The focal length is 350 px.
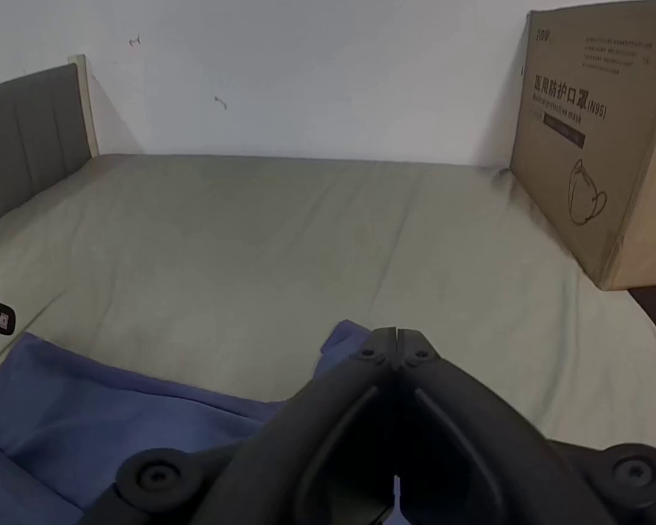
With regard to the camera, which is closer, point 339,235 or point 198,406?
point 198,406

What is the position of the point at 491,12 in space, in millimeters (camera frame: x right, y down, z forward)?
(433, -678, 696)

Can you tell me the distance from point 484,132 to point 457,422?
1.04 meters

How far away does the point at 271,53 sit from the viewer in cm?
87.2

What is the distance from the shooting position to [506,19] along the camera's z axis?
2.291 ft

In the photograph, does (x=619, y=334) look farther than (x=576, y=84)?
No

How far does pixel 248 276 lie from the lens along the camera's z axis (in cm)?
56.1

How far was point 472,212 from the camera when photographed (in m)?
0.71

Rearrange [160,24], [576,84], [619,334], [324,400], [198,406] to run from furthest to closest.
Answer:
1. [160,24]
2. [576,84]
3. [619,334]
4. [198,406]
5. [324,400]

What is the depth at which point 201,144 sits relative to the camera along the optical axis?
1.07m

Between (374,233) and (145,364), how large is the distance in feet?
1.49

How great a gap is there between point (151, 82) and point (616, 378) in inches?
54.43

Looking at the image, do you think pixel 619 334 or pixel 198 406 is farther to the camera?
pixel 619 334

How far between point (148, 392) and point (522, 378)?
0.45 m

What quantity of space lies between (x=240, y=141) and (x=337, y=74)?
38.1 centimetres

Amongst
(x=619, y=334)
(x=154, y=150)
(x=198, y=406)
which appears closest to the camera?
(x=198, y=406)

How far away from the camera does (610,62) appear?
382 mm

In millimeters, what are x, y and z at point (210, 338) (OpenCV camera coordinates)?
(-159, 106, 453)

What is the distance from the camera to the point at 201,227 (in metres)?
0.69

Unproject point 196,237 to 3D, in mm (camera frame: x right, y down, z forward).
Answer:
(-257, -39, 652)

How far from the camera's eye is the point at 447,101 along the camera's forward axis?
0.88 m

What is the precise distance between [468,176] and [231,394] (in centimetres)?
80.6

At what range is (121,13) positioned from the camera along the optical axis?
0.84 m
